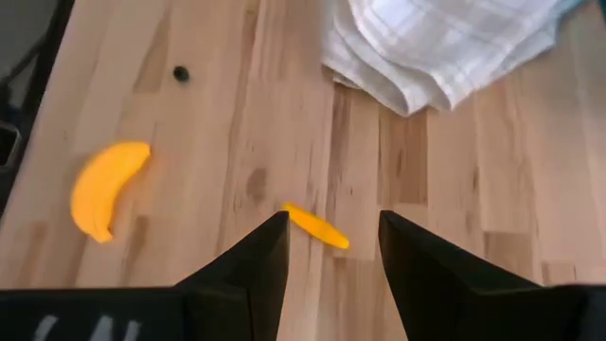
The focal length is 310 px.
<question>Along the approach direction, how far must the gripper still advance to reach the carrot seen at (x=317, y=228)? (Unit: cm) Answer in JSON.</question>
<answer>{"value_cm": 13.0}</answer>
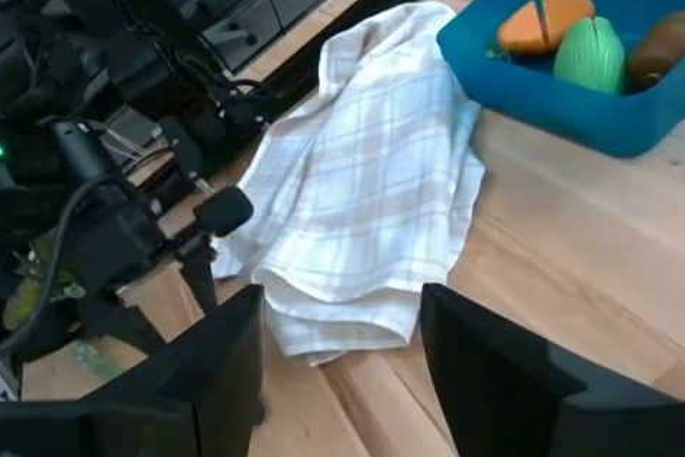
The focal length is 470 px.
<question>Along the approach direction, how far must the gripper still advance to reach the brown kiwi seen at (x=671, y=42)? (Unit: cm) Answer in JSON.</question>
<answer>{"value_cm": 23.6}</answer>
